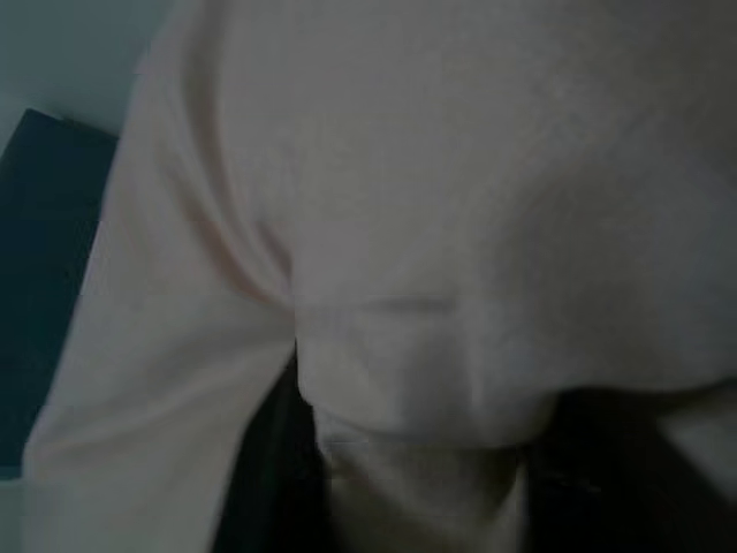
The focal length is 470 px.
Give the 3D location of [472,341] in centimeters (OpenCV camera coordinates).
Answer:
(1.4, 1.0, 6.4)

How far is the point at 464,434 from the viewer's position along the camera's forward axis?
0.071 m

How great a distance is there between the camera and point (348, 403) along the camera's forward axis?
0.241 feet

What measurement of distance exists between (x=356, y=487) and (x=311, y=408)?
1.4 cm

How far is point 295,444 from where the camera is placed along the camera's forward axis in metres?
0.069

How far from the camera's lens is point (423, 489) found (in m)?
0.073

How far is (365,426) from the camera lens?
0.073 meters

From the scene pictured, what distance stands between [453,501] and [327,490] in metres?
0.020

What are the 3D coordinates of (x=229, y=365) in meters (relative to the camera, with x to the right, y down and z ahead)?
(-0.037, 0.025, 0.123)

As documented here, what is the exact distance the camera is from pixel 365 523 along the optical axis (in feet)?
0.242

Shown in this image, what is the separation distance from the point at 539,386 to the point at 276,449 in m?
0.038

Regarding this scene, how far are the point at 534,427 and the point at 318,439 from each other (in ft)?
0.109

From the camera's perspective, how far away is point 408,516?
0.073m

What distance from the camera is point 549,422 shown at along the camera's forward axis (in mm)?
67

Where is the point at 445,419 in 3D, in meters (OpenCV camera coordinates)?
(0.011, 0.022, 0.070)

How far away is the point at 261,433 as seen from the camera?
0.068 metres
